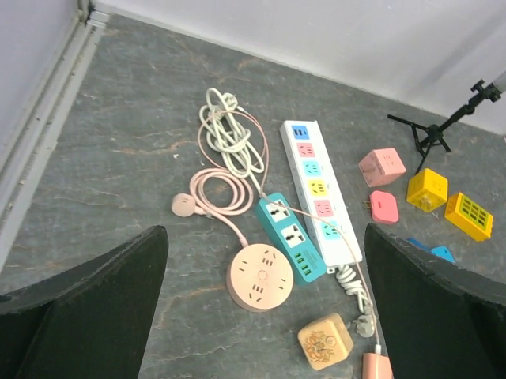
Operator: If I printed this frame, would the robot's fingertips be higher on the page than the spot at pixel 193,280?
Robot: yes
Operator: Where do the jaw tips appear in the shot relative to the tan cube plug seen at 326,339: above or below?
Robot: above
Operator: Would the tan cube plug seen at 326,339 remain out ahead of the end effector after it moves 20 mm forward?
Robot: yes
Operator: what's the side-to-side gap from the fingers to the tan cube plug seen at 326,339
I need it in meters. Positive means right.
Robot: 0.080
